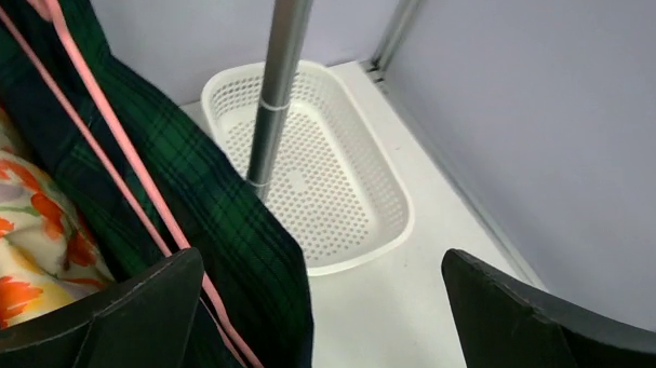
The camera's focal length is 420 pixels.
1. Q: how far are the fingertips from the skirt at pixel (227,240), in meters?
0.130 m
